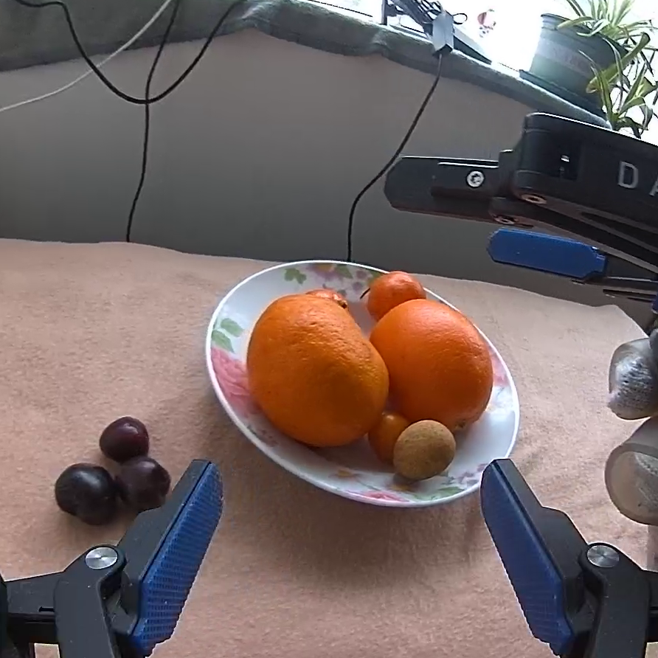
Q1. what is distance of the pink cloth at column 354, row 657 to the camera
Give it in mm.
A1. 152 millimetres.

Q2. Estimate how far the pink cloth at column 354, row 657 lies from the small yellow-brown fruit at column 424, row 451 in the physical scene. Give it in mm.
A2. 95 millimetres.

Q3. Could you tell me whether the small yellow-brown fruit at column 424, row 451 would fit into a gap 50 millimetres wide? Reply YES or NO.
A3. YES.

